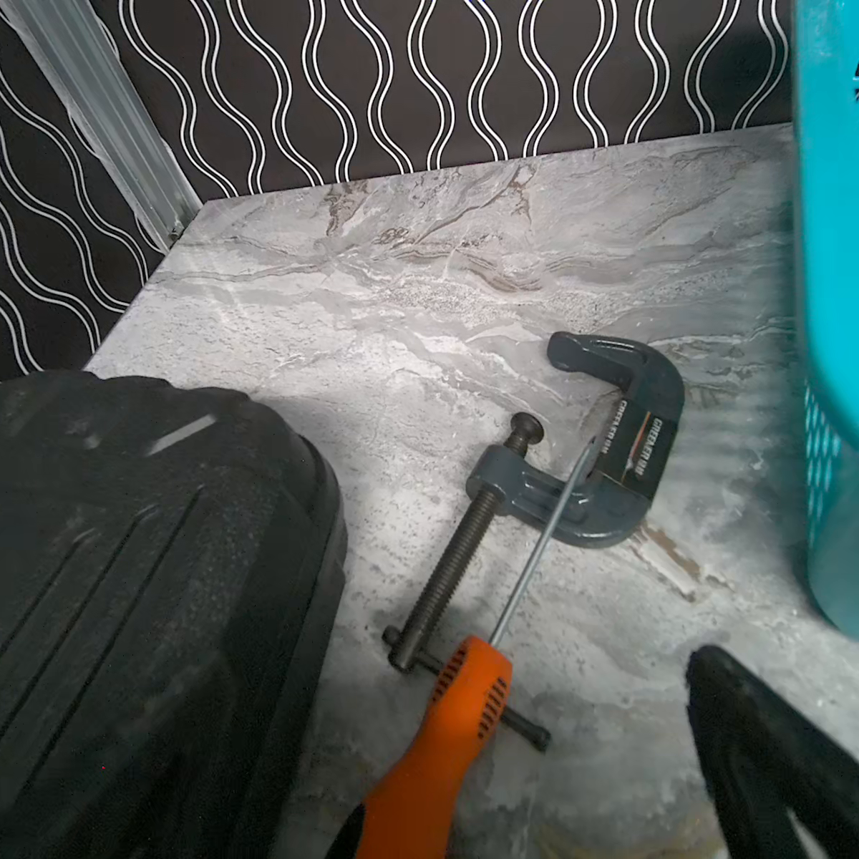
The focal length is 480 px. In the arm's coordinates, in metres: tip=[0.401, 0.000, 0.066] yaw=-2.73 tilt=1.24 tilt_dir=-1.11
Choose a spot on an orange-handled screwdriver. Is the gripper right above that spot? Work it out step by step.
Orange-handled screwdriver: pixel (397, 824)
Spot straight below the gripper: (482, 725)
Offset right in the image ≈ -0.020 m
Offset up in the image ≈ -0.019 m
Image right, in the arm's axes = (cos(yaw), sin(yaw)) = (cos(-2.73), sin(-2.73)) = (-0.916, -0.400)
Image up, in the arm's axes = (-sin(yaw), cos(yaw)) = (0.400, -0.916)
Move = offset right × image right + offset up × image up = -0.020 × (-0.916, -0.400) + (-0.019) × (0.400, -0.916) = (0.011, 0.025) m
Target = tip + move = (0.401, 0.000) + (0.011, 0.025) = (0.412, 0.025) m
Length of the move = √(0.011² + 0.025²) = 0.027 m
Lined up (within 0.02 m)? 0.027 ≥ 0.02, so no
